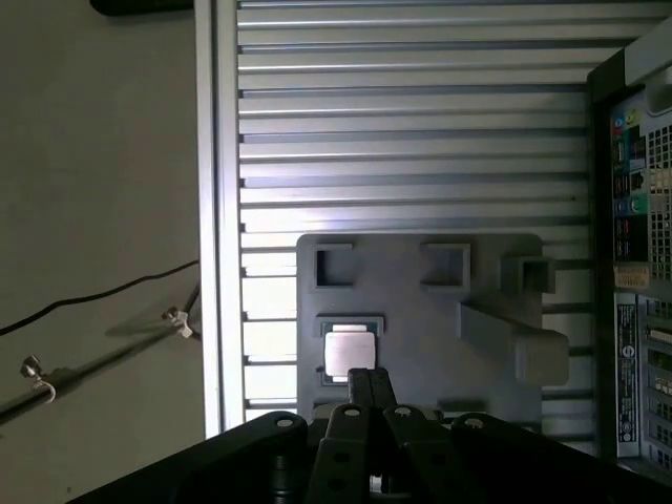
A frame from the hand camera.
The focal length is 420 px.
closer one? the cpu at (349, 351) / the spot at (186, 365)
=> cpu at (349, 351)
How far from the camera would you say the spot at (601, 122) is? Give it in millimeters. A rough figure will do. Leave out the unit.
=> 348
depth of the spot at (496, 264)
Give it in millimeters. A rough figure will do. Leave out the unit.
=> 364
